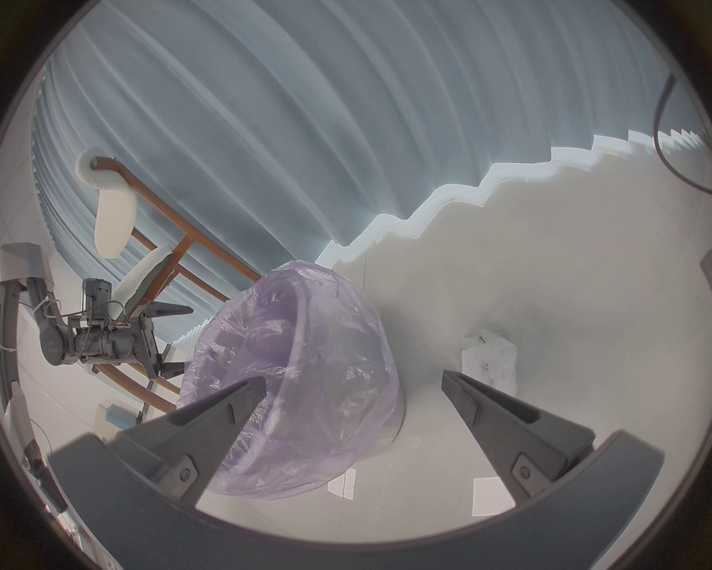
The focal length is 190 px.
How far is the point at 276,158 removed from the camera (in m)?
0.407

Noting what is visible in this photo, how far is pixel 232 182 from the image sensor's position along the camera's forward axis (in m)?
0.472

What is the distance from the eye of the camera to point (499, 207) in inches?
14.80

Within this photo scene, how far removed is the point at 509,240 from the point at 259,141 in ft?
1.988

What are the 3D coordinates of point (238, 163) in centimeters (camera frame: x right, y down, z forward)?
(-35.0, -36.2, 45.8)

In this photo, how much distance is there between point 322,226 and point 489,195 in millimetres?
537

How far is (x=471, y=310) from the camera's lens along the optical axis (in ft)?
0.965

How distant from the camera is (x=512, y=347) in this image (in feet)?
0.670

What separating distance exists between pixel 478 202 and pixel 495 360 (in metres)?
0.416

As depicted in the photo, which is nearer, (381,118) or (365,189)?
(381,118)

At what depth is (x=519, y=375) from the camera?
194mm

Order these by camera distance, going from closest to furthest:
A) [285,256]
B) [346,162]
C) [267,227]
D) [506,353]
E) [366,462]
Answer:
[506,353] < [366,462] < [346,162] < [267,227] < [285,256]

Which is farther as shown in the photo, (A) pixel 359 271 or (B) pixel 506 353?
(A) pixel 359 271

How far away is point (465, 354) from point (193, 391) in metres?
0.324

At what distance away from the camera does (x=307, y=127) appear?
407mm

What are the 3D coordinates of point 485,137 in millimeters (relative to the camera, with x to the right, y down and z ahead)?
(346, -392, 372)

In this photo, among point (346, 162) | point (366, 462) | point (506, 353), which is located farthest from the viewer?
point (346, 162)

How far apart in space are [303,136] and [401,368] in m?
0.579

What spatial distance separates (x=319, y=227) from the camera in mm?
662

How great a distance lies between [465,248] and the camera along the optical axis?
374 mm

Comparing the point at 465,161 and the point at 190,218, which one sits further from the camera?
the point at 190,218

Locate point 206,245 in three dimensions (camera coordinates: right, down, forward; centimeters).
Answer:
(-40.4, -10.6, 43.5)

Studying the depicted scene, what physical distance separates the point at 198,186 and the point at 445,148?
2.531ft
